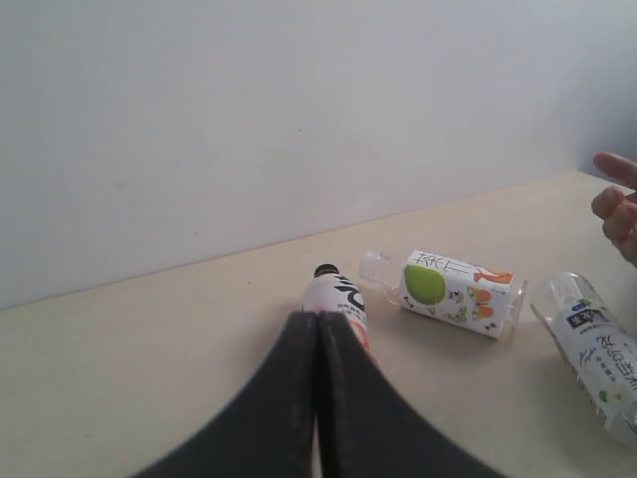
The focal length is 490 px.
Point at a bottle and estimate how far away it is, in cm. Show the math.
Position in the image: (479, 299)
Endpoints: (360, 262), (520, 311)
Apparent span = √((520 - 360)² + (311 - 262)²) = 167 px
Physical span ≈ 18.7 cm
Depth = focal length · physical span / apparent span = 490 · 18.7 / 167 = 54.9 cm
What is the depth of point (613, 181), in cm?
102.3
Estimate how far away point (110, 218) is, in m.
0.578
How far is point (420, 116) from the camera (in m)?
0.739
